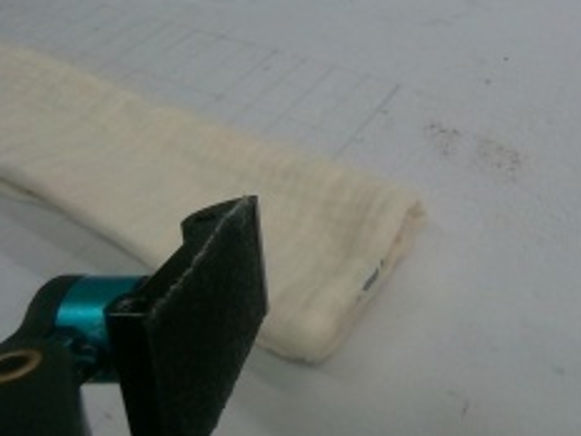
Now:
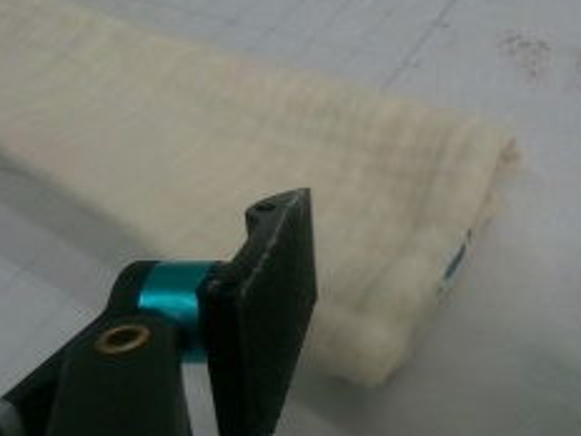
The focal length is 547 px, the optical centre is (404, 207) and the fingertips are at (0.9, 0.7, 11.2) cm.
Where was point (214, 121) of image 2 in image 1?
[205, 176]
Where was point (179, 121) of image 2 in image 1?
[177, 174]
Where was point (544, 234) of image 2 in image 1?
[440, 268]
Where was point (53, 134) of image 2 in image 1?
[80, 178]
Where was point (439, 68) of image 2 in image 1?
[377, 145]
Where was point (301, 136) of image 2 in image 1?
[270, 191]
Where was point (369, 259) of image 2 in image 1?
[314, 277]
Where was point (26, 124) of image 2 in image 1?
[58, 170]
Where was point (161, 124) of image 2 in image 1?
[163, 175]
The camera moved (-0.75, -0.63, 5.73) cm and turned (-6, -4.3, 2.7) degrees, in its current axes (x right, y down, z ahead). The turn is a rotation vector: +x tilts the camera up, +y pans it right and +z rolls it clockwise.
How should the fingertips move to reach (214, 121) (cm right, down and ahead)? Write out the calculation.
Match in image 1: (205, 176)
Lens distortion: small
Without the rotation = (205, 176) rotated by (6, 4.3, -2.7) degrees = (246, 128)
Parallax in x = 246 - 214 = 32 px
Pixels from centre = 246 - 404 = -158 px
Depth = (focal length × move right - pixels from centre × move ahead) / parallax = (547 × (-0.75) - (-158) × 5.73) / 32 = (-410.25 - (-905.34)) / 32 = 495.09 / 32 = 15.5 cm
Right of the camera = (x - centre x) × depth / focal length = (214 - 404) × 15.5 / 547 = -5.4 cm
Down from the camera = (y - centre y) × depth / focal length = (121 - 207) × 15.5 / 547 = -2.4 cm
From the fingertips = (right, down, depth) - fingertips = (-5.4, -2.4, 15.5) - (0.9, 0.7, 11.2) = (-6.3, -3.1, 4.3) cm
If I closed now, would that point be between the fingertips? no
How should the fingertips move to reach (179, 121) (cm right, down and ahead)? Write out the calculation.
Match in image 1: (177, 174)
Lens distortion: small
Without the rotation = (177, 174) rotated by (6, 4.3, -2.7) degrees = (219, 127)
Parallax in x = 219 - 179 = 40 px
Pixels from centre = 219 - 404 = -185 px
Depth = (focal length × move right - pixels from centre × move ahead) / parallax = (547 × (-0.75) - (-185) × 5.73) / 40 = (-410.25 - (-1060.05)) / 40 = 649.8 / 40 = 16.2 cm
Right of the camera = (x - centre x) × depth / focal length = (179 - 404) × 16.2 / 547 = -6.7 cm
Down from the camera = (y - centre y) × depth / focal length = (121 - 207) × 16.2 / 547 = -2.5 cm
From the fingertips = (right, down, depth) - fingertips = (-6.7, -2.5, 16.2) - (0.9, 0.7, 11.2) = (-7.6, -3.2, 5.0) cm
If I closed now, would that point be between the fingertips? no
